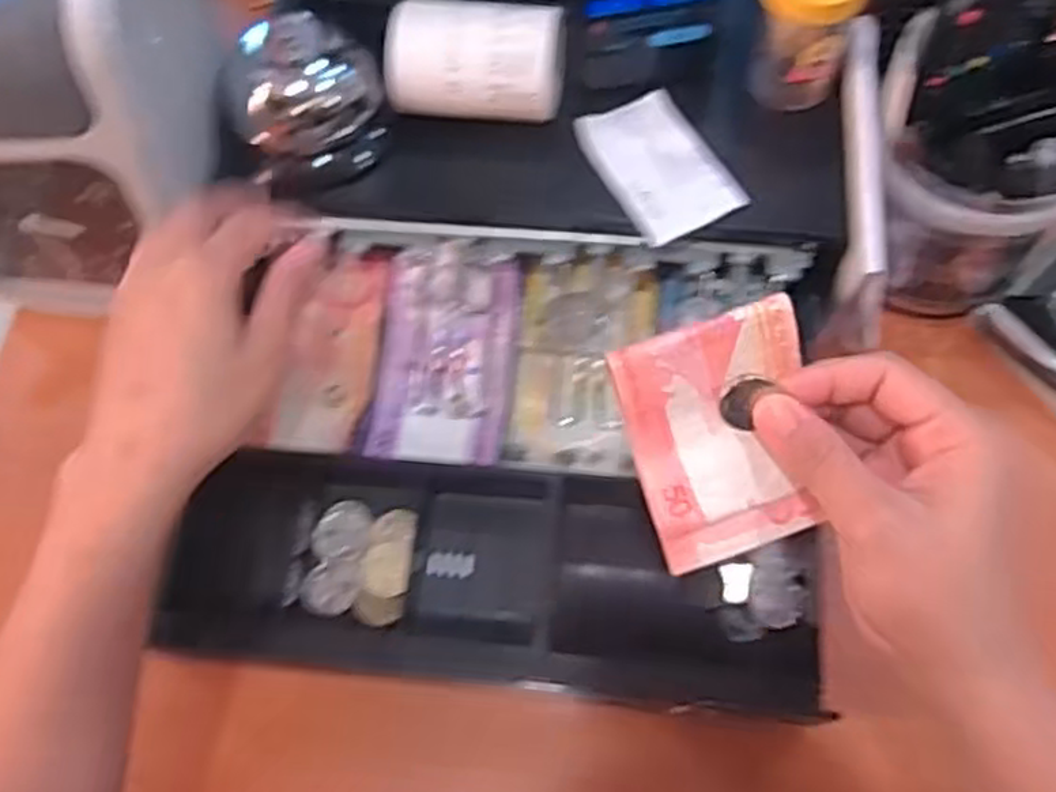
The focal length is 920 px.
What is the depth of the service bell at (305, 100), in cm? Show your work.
Endpoints: (305, 9), (305, 188)
Physical size ~ 9.5 cm
Size in the image = 188 - 9 = 179 px
Depth = focal length * physical size / size in the image = 920 * 9.5 / 179 = 48.8 cm
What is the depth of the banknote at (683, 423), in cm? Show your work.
Endpoints: (693, 323), (768, 543)
Physical size ~ 8.0 cm
Size in the image = sqrt((768 - 693)**2 + (543 - 323)**2) = 232 px
Depth = focal length * physical size / size in the image = 920 * 8.0 / 232 = 31.7 cm
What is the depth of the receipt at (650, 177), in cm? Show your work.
Endpoints: (615, 109), (703, 227)
Physical size ~ 7.5 cm
Size in the image = sqrt((703 - 615)**2 + (227 - 109)**2) = 147 px
Depth = focal length * physical size / size in the image = 920 * 7.5 / 147 = 46.9 cm
